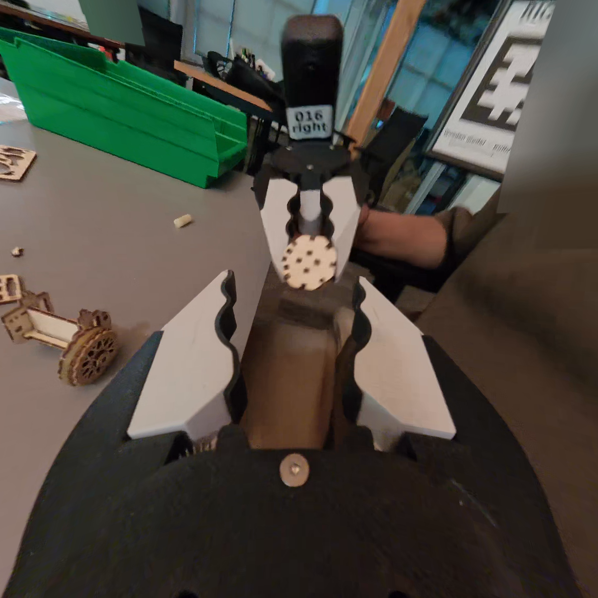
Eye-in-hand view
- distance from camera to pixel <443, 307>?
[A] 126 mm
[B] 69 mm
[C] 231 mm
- C
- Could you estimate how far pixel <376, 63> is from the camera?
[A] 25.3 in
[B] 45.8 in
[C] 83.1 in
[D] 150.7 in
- C
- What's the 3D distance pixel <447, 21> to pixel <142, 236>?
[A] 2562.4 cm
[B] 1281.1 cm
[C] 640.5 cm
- C
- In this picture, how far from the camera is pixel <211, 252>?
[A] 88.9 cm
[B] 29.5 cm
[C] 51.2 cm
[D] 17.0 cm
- B
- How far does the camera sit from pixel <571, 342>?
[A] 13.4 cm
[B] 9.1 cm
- A
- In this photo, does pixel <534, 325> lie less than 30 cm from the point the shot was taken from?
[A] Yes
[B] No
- A
